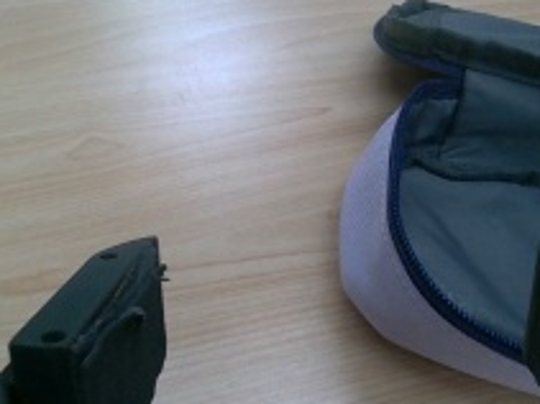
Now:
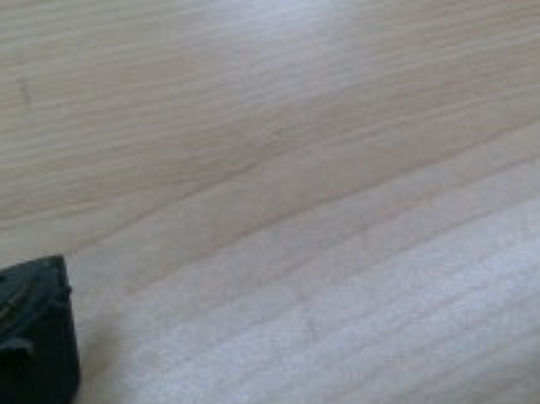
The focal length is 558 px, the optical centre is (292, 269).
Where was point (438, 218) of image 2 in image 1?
out of view
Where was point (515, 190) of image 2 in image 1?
out of view
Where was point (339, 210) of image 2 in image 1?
out of view
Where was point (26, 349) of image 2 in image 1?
on the gripper
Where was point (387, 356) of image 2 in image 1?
out of view
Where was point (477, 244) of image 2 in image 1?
out of view
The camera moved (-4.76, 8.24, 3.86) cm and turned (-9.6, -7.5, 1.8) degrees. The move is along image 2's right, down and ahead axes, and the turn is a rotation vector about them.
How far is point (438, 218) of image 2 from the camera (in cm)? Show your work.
Match in image 1: out of view, so can't triangulate
Depth by eye ≈ 10.8 cm
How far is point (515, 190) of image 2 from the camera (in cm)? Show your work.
Match in image 1: out of view, so can't triangulate
Depth by eye ≈ 11.1 cm
